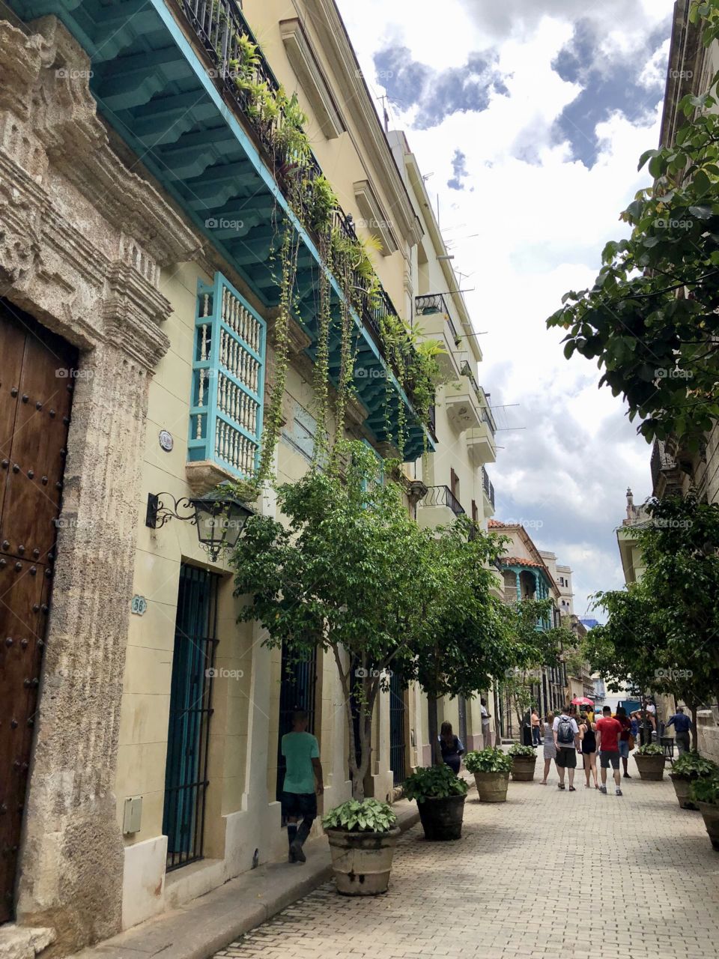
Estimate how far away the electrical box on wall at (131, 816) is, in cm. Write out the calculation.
Edges: (133, 796), (131, 836)
Real span ≈ 28.5 cm
Span in pixels = √((133 - 131)² + (836 - 796)²) = 40 px
Focal length ≈ 760 px
Depth = focal length × real span / span in pixels = 760 × 28.5 / 40 = 541.5 cm
